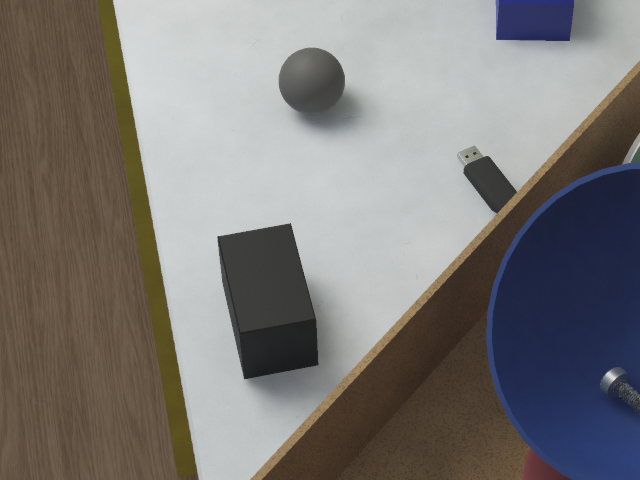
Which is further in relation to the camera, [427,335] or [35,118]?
[35,118]

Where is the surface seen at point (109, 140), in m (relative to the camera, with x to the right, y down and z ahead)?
(-0.255, -0.120, 2.145)

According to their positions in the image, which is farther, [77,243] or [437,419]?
[77,243]

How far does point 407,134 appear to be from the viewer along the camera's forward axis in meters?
1.055

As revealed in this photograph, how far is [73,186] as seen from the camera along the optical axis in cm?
210.1

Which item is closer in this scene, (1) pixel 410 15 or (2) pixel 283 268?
(2) pixel 283 268

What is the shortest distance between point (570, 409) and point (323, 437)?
125 millimetres

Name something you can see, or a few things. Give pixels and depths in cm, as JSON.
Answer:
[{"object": "ball", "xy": [311, 80], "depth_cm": 103.7}, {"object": "box", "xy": [268, 301], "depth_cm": 92.8}]

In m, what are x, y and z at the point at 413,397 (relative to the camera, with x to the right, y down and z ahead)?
(0.049, 0.083, 0.936)

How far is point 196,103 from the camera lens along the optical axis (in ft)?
3.527

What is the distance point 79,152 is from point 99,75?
0.421 feet

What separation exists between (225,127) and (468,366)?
8.81 inches

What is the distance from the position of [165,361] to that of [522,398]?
852 millimetres

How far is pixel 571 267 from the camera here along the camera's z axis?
89.2cm

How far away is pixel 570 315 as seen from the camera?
0.897 meters

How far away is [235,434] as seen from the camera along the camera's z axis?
0.928m

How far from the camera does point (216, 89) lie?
1082 millimetres

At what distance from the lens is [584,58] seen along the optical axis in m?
1.091
